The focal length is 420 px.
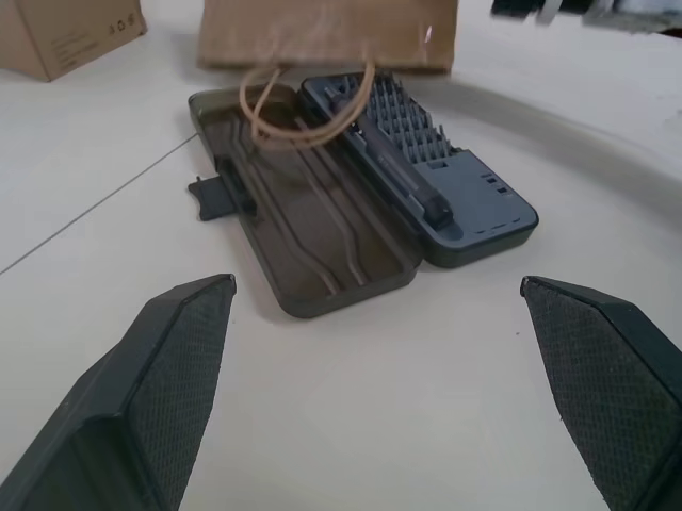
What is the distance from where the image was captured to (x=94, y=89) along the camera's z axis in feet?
1.074

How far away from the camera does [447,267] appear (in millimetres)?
233

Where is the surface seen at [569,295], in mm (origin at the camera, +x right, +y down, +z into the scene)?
(46, 8, 83)

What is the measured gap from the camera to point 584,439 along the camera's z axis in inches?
3.02

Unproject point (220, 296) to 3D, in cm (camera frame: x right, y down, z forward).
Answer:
(-2.7, 0.9, 9.3)

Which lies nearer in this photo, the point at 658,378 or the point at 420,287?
the point at 658,378

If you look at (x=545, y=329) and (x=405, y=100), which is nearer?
(x=545, y=329)

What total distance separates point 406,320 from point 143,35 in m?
0.383

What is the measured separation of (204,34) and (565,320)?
1.144ft

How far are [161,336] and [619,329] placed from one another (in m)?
0.075

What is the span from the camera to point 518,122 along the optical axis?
1.166 feet

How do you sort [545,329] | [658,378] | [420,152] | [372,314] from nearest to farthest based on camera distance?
[658,378] < [545,329] < [372,314] < [420,152]

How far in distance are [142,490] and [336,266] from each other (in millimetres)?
163

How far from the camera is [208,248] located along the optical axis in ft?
0.746

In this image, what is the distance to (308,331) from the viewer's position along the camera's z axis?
0.198 m

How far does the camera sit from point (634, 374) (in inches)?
2.52

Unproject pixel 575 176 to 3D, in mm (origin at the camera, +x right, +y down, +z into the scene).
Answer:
(175, -61, 311)

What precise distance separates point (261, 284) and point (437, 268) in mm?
96

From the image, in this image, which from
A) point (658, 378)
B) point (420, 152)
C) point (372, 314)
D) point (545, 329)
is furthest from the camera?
point (420, 152)

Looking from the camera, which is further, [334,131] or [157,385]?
[334,131]

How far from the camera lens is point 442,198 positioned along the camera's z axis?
0.233 m

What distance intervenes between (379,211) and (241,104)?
140 mm

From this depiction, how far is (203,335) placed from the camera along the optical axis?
82mm
